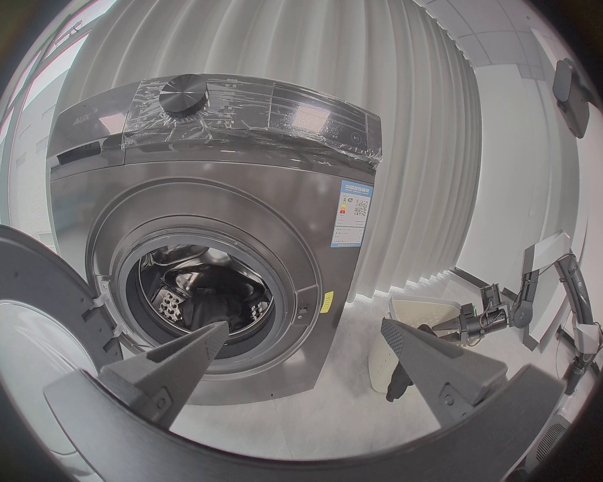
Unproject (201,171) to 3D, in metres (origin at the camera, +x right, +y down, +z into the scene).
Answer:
(-0.120, -0.084, 0.170)

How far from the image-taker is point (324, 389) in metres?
0.484

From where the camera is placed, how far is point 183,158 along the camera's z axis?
0.510 feet

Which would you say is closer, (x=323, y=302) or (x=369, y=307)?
(x=323, y=302)

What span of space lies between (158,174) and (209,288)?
46.6 cm

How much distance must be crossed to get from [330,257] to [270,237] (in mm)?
109

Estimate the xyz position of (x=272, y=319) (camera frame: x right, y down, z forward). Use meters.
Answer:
(-0.061, 0.171, 0.327)

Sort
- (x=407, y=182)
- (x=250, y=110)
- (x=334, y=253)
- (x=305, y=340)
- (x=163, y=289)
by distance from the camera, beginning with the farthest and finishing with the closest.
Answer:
(x=407, y=182) > (x=163, y=289) > (x=305, y=340) > (x=334, y=253) > (x=250, y=110)

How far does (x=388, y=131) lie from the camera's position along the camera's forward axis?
669mm

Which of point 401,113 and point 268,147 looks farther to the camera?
point 401,113

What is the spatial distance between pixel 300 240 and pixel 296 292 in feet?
0.342

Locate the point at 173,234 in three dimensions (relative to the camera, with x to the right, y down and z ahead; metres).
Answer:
(-0.173, -0.007, 0.187)

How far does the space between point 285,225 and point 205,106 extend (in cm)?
18.6

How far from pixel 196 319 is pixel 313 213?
443mm

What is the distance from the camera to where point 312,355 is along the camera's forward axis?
37.1 cm

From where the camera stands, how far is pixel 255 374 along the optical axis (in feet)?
1.110

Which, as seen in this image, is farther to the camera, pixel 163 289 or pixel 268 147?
pixel 163 289

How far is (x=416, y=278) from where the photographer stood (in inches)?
49.25

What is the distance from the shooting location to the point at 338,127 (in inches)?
7.81

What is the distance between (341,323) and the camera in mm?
845

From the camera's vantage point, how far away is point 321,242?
0.259 m

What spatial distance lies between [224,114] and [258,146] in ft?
0.189

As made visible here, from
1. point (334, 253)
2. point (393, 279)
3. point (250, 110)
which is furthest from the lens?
point (393, 279)
